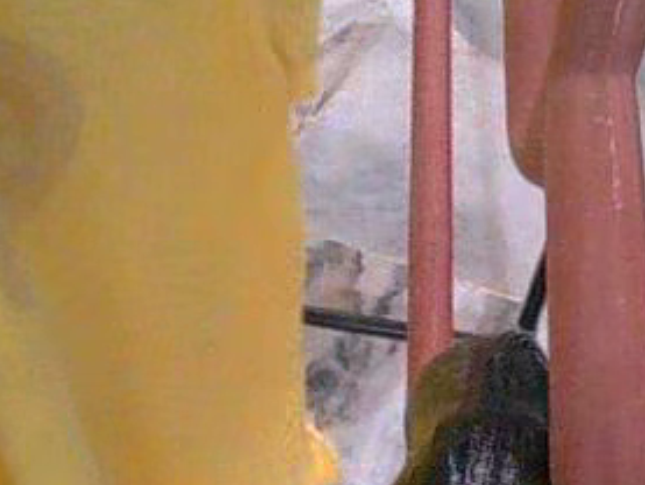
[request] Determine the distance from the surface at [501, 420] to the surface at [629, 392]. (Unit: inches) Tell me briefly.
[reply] It comes to 0.4 inches.
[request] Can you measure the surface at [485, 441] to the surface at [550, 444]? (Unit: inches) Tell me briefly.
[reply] I get 0.2 inches.
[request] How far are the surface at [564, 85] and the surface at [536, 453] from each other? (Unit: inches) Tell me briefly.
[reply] ~1.4 inches
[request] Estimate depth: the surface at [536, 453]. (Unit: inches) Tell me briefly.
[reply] About 2.8 inches.
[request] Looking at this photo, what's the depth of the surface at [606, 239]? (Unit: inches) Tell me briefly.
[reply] Close to 3.1 inches.
